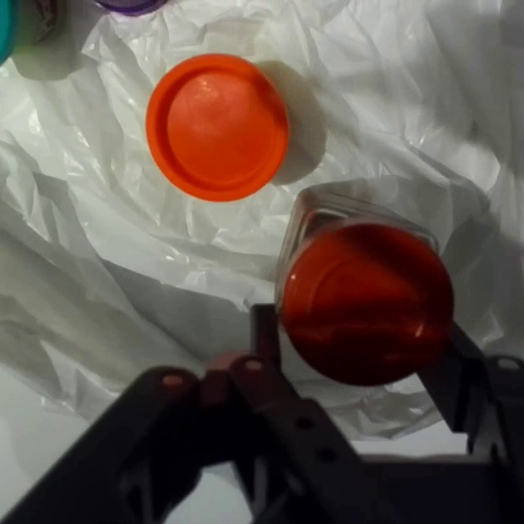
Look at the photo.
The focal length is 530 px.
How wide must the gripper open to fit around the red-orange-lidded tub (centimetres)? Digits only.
5.1

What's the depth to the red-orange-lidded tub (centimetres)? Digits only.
19.2

